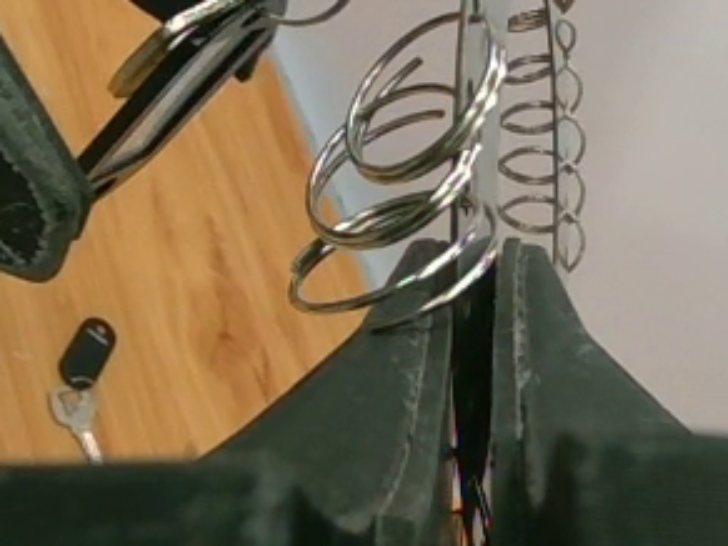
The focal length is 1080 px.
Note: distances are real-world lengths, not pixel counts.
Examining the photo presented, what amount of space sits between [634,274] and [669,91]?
0.404ft

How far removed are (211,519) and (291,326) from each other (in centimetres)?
69.2

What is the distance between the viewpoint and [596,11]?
718mm

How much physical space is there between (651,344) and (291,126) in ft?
1.07

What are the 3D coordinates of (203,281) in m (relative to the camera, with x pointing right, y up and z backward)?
(-0.097, -0.004, -0.688)

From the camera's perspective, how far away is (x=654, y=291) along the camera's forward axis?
2.274 ft

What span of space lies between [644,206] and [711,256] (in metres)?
0.06

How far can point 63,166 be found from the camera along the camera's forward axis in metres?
0.11

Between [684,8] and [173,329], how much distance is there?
38.2 centimetres

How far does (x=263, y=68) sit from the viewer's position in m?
0.86

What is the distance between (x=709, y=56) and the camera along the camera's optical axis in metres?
0.67

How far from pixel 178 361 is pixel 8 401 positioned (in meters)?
0.11

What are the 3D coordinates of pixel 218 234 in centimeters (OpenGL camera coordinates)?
(-9.3, 2.7, -72.1)

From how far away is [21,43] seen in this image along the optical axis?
679 mm

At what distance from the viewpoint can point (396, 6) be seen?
82.7cm

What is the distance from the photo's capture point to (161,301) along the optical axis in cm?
65.5

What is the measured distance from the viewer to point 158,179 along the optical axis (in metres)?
0.71

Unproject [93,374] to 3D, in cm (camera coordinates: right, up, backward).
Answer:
(-13.9, -5.1, -58.7)
